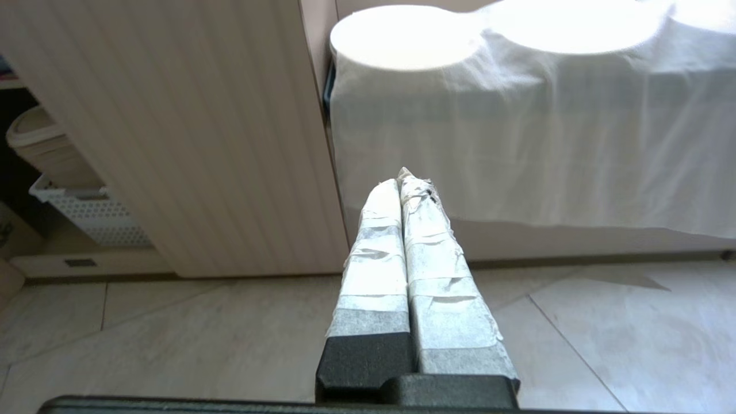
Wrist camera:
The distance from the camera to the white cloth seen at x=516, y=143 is 582 mm.
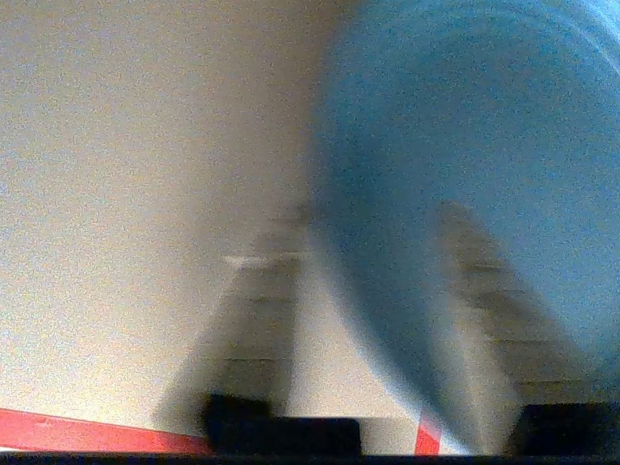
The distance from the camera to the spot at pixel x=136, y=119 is 123 mm.
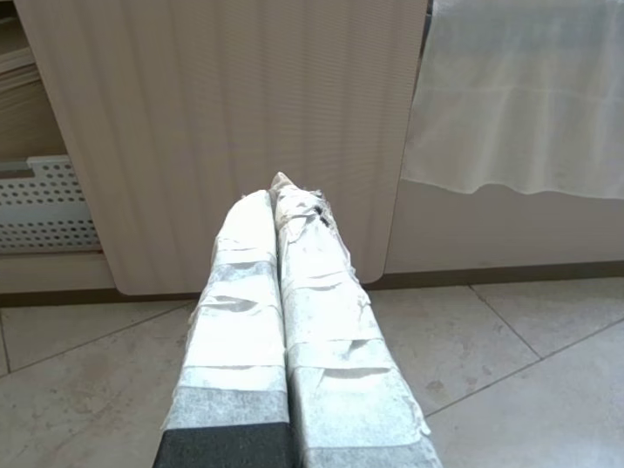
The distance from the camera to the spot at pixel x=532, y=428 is 772 mm.
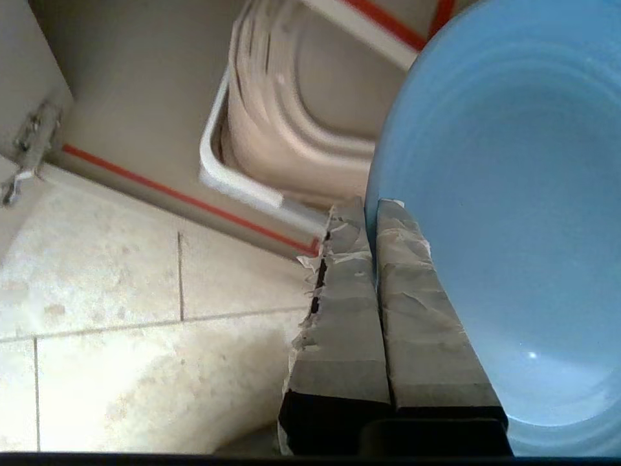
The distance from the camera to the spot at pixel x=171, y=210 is 563 mm.
